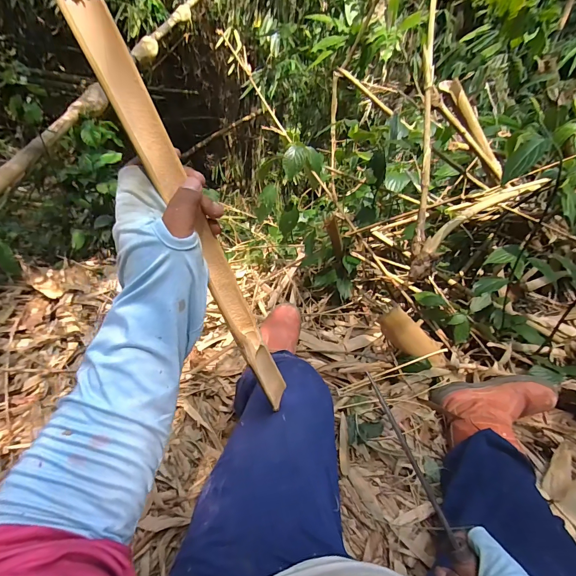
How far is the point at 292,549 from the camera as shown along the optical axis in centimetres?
39.7

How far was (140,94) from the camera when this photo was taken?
277 millimetres

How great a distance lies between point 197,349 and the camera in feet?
3.45

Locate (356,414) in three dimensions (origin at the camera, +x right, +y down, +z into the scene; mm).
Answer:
(173, 320, 882)

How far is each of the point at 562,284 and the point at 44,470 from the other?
48.60 inches

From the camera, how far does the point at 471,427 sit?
0.79 meters

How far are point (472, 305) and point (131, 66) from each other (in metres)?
1.00

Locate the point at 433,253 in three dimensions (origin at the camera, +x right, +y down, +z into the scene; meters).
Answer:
(0.284, -0.067, 0.687)

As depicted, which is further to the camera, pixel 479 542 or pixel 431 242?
pixel 431 242

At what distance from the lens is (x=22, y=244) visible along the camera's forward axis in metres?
2.18

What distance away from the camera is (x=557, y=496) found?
75.4 centimetres

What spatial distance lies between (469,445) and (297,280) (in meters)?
0.77

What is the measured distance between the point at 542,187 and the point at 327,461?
769 mm

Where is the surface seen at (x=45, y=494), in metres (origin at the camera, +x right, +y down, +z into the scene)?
(-0.171, 0.146, 0.247)

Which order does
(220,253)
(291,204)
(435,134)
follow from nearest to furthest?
(220,253), (291,204), (435,134)

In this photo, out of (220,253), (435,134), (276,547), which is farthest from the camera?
(435,134)

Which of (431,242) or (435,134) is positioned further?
(435,134)

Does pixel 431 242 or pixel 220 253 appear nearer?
pixel 220 253

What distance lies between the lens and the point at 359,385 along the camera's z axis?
3.134ft

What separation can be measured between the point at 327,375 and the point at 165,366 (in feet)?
2.47

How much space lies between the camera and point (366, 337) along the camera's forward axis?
1.10 meters

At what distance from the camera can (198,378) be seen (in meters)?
0.93

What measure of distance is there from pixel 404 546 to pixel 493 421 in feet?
1.11
